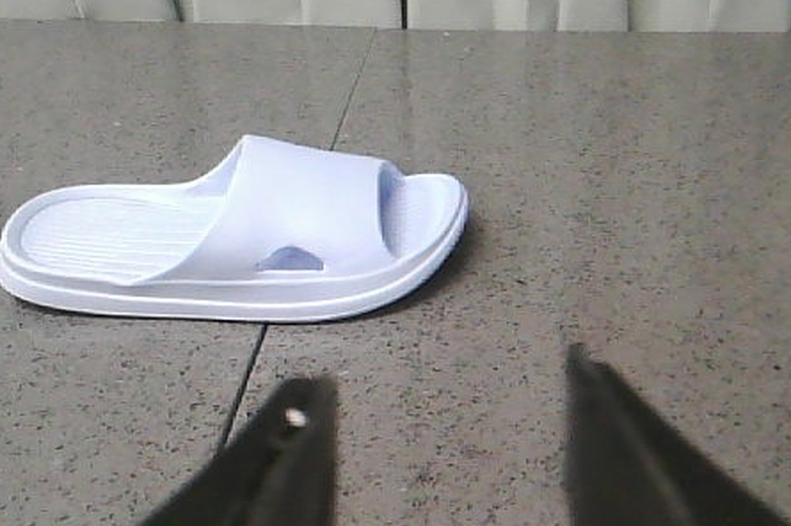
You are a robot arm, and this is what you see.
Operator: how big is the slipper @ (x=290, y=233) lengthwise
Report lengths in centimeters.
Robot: Approximately 22.9 cm
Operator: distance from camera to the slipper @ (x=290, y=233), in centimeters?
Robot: Approximately 42.0 cm
